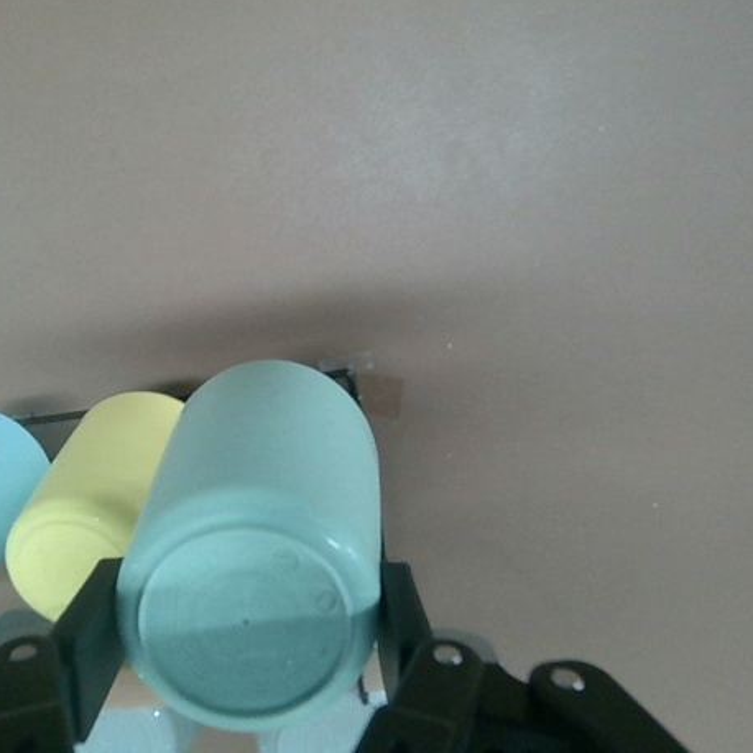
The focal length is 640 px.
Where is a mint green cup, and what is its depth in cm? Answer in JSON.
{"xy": [250, 543], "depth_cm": 12.9}
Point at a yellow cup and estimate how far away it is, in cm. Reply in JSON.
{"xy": [94, 500], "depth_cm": 23.1}
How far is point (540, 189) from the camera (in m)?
0.333
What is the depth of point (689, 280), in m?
0.335
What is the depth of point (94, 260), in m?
0.366
